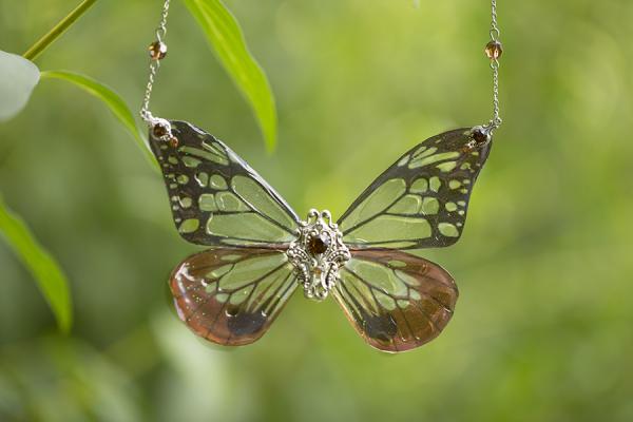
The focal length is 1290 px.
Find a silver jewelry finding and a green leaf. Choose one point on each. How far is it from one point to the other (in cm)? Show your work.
Silver jewelry finding: at (318, 254), depth ≈ 32.2 cm
Green leaf: at (109, 101), depth ≈ 32.8 cm
Difference in the image plane ≈ 6.6 cm
Depth difference = 32.8 − 32.2 = 0.6 cm
Straight-line distance = √(difference in the image plane² + depth difference²) = √(6.6² + 0.6²) = 6.6 cm
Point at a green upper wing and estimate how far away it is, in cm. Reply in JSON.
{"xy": [418, 196], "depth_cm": 32.8}
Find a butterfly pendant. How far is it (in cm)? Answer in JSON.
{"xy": [318, 242], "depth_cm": 32.2}
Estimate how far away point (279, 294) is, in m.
0.327
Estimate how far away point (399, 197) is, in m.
0.328
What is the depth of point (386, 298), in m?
0.326
